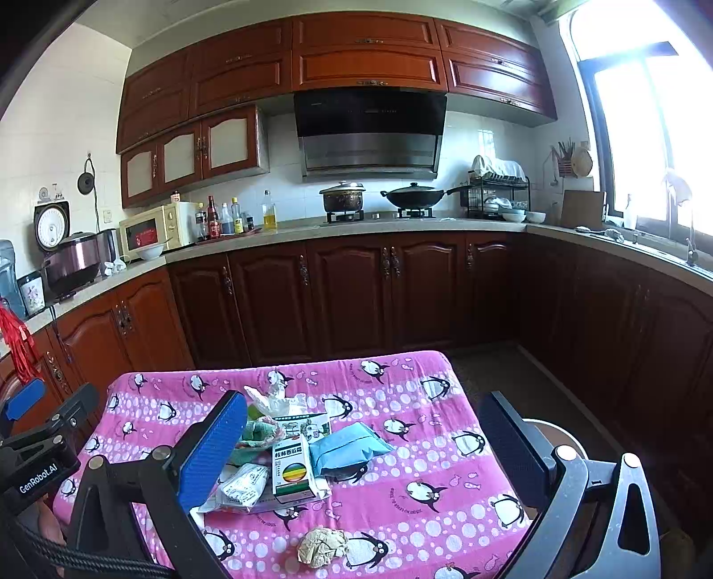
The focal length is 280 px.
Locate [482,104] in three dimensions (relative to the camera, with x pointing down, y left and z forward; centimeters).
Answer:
(-141.6, -82.4, 128.9)

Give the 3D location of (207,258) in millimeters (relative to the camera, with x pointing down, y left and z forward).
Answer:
(-300, 775, 1233)

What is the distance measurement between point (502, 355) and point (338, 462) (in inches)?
59.06

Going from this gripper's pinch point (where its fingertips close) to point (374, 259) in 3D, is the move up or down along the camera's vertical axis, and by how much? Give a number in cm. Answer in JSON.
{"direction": "up", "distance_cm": 31.2}

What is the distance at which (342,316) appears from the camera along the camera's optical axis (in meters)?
1.414

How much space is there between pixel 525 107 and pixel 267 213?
188.4cm

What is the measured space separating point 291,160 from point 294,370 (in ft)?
5.160

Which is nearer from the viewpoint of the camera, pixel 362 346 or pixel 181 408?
pixel 181 408

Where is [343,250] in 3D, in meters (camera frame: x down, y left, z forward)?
(-0.318, 0.075, 1.286)

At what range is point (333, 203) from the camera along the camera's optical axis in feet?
4.558

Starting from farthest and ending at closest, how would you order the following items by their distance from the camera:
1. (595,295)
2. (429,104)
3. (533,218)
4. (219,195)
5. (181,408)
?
(219,195) > (533,218) > (429,104) > (595,295) > (181,408)

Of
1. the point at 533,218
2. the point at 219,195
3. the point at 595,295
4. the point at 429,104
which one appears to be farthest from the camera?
the point at 219,195

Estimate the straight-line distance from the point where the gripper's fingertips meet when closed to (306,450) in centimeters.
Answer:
28.2

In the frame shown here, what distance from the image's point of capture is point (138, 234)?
4.168 ft

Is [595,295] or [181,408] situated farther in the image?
[595,295]

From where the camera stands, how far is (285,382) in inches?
20.91

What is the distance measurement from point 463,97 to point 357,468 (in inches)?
75.57

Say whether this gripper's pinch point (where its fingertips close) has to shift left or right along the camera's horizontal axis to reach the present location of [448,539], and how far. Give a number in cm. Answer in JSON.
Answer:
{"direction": "right", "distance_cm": 10.7}

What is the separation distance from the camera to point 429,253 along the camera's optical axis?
52.04 inches

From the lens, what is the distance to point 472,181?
1603 mm

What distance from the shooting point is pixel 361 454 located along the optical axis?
0.351 m

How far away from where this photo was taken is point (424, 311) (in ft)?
4.731

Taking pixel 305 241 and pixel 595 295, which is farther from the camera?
pixel 305 241

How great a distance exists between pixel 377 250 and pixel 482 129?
1400 millimetres

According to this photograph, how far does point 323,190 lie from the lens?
1378 mm

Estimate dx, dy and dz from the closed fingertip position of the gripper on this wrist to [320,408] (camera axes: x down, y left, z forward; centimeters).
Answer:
(13.6, 7.4, 36.6)

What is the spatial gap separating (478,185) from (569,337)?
43.18 inches
